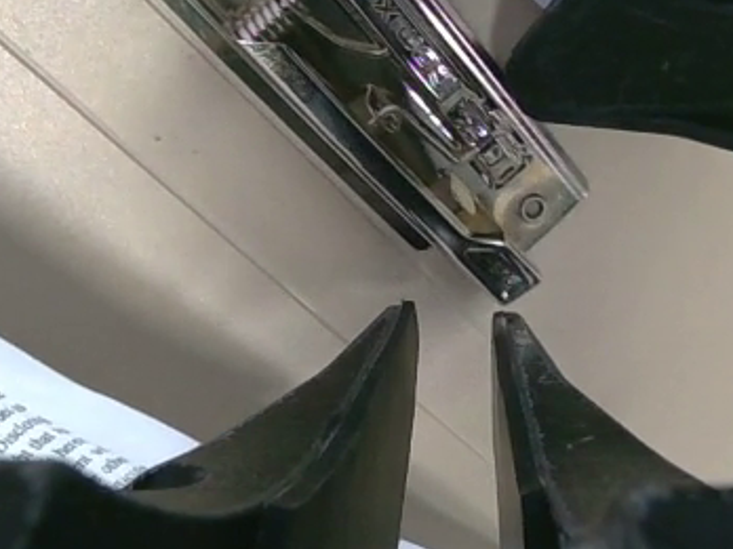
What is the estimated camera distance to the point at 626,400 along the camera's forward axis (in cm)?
18.4

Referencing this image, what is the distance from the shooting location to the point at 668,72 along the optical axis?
11.6 centimetres

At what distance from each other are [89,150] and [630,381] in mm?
121

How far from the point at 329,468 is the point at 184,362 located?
0.286 feet

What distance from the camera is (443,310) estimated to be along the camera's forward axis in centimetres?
16.6

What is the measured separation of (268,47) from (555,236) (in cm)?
6.7

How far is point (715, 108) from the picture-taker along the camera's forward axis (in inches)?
4.58

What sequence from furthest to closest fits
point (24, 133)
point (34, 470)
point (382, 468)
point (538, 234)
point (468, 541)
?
point (468, 541)
point (538, 234)
point (24, 133)
point (382, 468)
point (34, 470)

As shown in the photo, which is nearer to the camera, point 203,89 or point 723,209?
point 203,89

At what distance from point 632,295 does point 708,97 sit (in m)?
0.065

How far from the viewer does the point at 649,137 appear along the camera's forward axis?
0.156 m

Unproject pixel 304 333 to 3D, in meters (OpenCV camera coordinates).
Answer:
(-0.011, 0.011, 0.163)

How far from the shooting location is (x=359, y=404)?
99 mm

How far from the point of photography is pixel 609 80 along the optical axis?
0.123 meters

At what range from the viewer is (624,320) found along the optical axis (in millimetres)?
174

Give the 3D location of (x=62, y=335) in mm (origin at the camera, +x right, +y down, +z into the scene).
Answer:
(-53, 11, 156)

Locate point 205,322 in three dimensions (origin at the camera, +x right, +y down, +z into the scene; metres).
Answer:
(-0.029, 0.009, 0.159)

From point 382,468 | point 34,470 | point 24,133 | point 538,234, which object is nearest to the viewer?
point 34,470

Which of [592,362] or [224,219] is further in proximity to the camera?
[592,362]

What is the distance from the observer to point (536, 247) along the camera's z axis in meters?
0.163

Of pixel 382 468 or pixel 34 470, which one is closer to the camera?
pixel 34 470

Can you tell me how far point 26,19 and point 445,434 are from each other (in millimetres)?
111

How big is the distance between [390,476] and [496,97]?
2.72 inches
